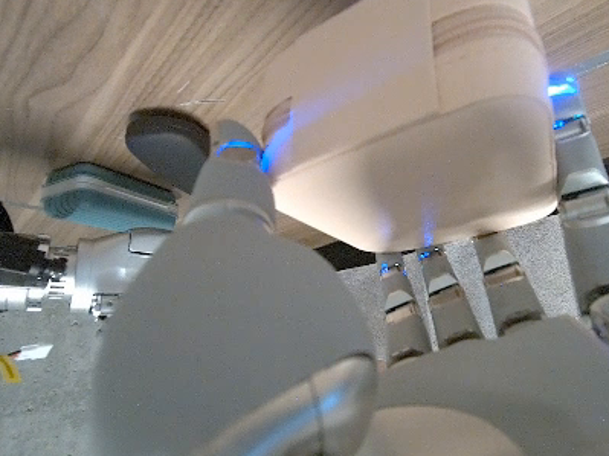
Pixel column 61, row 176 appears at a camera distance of 16.5 in.
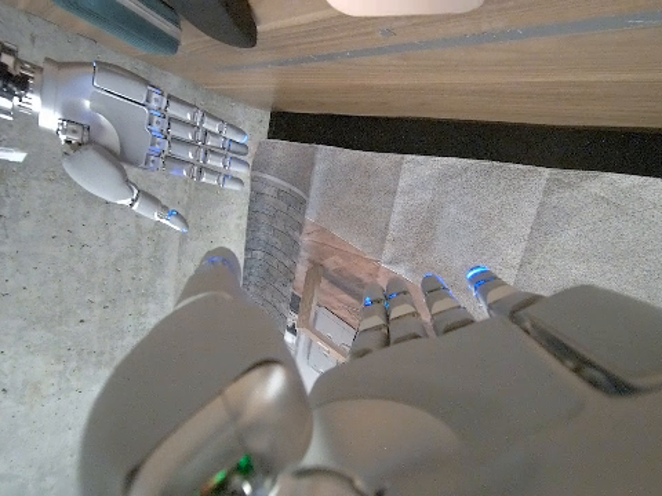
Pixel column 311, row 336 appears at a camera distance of 28.5 in.
